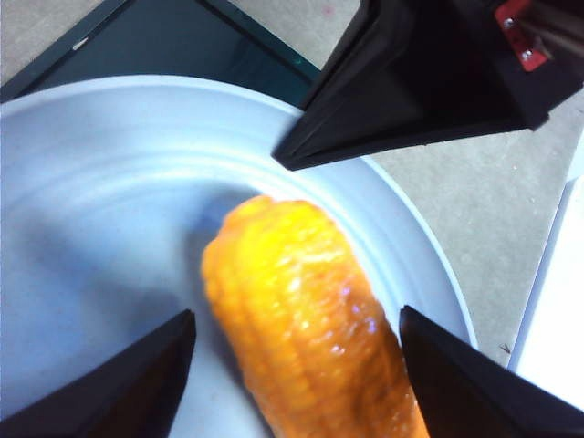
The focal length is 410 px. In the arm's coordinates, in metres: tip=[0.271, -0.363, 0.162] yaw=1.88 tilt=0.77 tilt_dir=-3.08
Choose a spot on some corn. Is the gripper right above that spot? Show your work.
Corn: at (298, 314)
Spot straight below the gripper: (302, 319)
Error right in the image ≈ -0.002 m
Error up in the image ≈ 0.000 m
Image right, in the arm's axes = (cos(yaw), sin(yaw)) = (cos(1.88), sin(1.88)) = (-0.304, 0.953)
Image up, in the arm's axes = (-sin(yaw), cos(yaw)) = (-0.953, -0.304)
Move = error right · image right + error up · image up = -0.002 · (-0.304, 0.953) + 0.000 · (-0.953, -0.304) = (0.001, -0.002) m
New position = tip + move = (0.271, -0.363) + (0.001, -0.002) = (0.272, -0.365) m
Length of the move = √(0.001² + (-0.002)²) = 0.002 m
Lined up (within 0.02 m)? 0.002 < 0.02, so yes
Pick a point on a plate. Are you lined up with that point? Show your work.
Plate: at (126, 169)
Spot straight below the gripper: (302, 319)
Error right in the image ≈ -0.061 m
Error up in the image ≈ 0.058 m
Image right, in the arm's axes = (cos(yaw), sin(yaw)) = (cos(1.88), sin(1.88)) = (-0.304, 0.953)
Image up, in the arm's axes = (-sin(yaw), cos(yaw)) = (-0.953, -0.304)
Move = error right · image right + error up · image up = -0.061 · (-0.304, 0.953) + 0.058 · (-0.953, -0.304) = (-0.037, -0.076) m
New position = tip + move = (0.271, -0.363) + (-0.037, -0.076) = (0.234, -0.439) m
Length of the move = √((-0.037)² + (-0.076)²) = 0.085 m
Lined up (within 0.02 m)? 0.085 ≥ 0.02, so no
